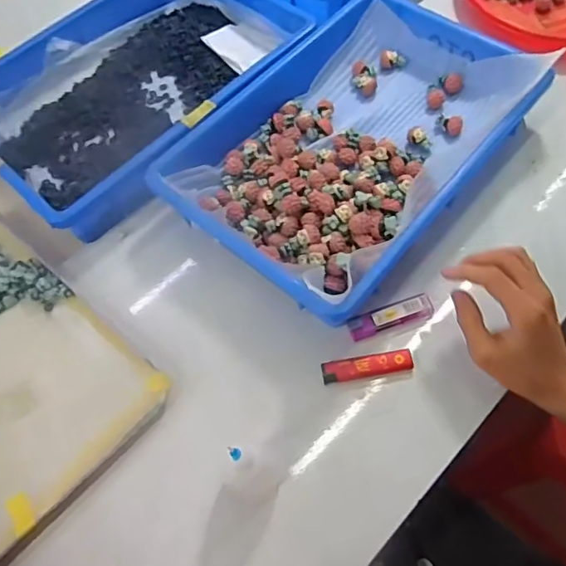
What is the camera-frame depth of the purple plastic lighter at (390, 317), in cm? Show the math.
Edge pixels: (349, 331), (431, 303)
True size parallel to the image plane ~ 7.9 cm
Size in pixels = sqrt((431 - 349)**2 + (331 - 303)**2) = 87 px
Focal length ~ 510 px
Depth = focal length * true size / size in pixels = 510 * 7.9 / 87 = 46.3 cm
